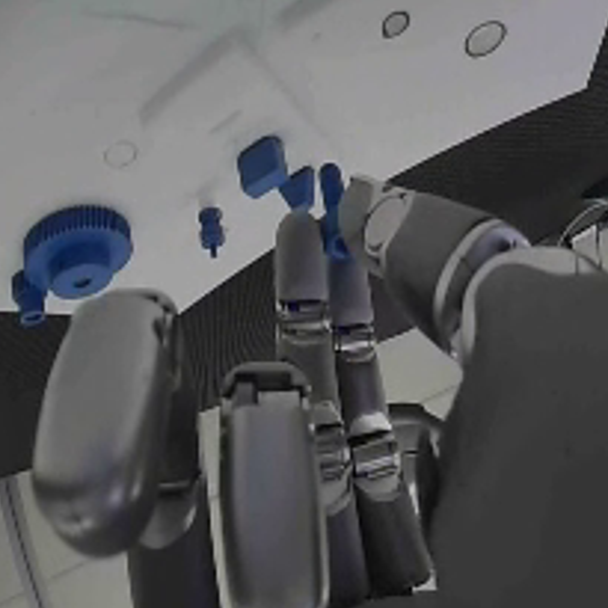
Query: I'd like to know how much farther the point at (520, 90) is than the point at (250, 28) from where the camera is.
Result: approximately 7.6 cm
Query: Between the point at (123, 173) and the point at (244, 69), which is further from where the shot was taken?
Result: the point at (123, 173)
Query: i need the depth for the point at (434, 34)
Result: approximately 16.3 cm
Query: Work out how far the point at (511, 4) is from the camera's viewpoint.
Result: approximately 15.2 cm
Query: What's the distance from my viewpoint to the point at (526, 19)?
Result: approximately 16.1 cm
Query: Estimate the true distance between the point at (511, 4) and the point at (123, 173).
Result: approximately 19.3 cm
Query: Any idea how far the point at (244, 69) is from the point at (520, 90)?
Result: approximately 17.4 cm
